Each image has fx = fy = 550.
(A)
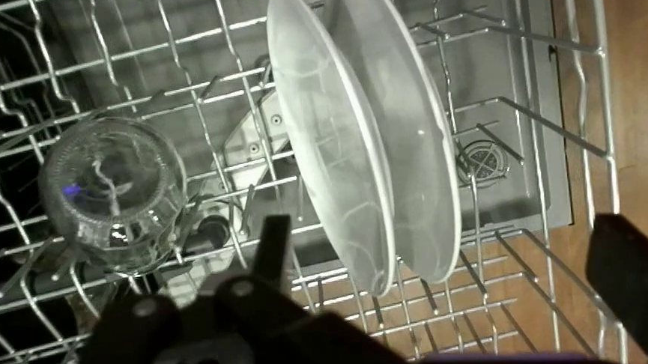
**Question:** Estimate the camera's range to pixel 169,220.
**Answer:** 32.8 centimeters

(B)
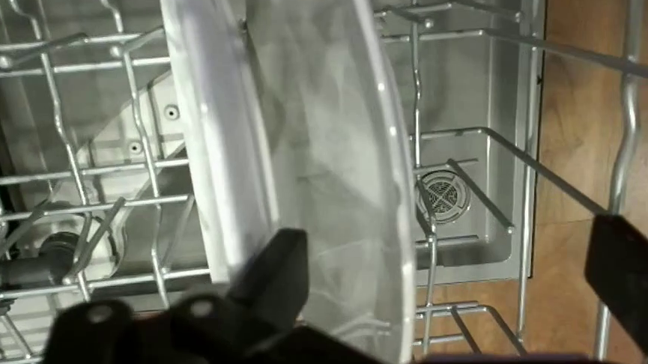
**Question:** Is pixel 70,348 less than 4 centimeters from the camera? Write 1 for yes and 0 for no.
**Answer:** 0

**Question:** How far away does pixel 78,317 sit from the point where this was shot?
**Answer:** 10.4 centimeters

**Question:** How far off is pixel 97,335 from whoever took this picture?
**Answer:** 9.9 centimeters

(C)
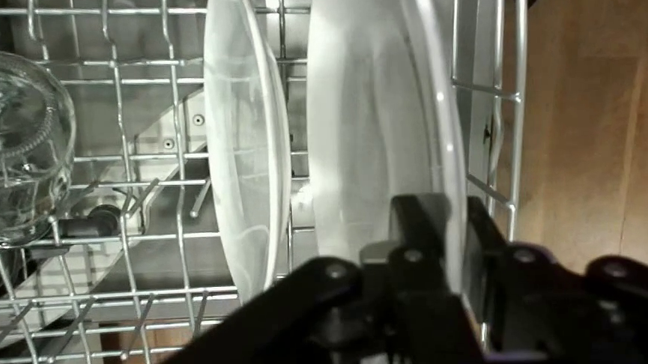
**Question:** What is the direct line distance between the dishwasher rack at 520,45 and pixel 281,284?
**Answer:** 21.7 centimeters

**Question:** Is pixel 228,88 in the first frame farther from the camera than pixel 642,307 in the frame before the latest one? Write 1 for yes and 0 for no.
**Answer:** 1

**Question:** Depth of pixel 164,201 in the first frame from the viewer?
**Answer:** 31.2 centimeters

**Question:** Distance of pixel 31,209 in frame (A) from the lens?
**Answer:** 46.4 centimeters

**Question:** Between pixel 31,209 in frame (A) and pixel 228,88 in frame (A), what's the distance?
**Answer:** 19.3 centimeters

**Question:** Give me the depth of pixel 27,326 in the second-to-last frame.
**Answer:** 36.7 centimeters

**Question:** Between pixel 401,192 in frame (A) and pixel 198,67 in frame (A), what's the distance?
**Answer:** 23.9 centimeters

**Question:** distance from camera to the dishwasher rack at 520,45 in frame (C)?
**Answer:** 27.9 centimeters

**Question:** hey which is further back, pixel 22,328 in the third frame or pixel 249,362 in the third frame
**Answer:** pixel 22,328 in the third frame

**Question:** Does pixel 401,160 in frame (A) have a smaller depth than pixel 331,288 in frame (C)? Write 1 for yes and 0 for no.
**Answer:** 0

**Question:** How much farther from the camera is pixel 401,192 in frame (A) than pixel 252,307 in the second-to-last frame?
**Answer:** 18.0 centimeters

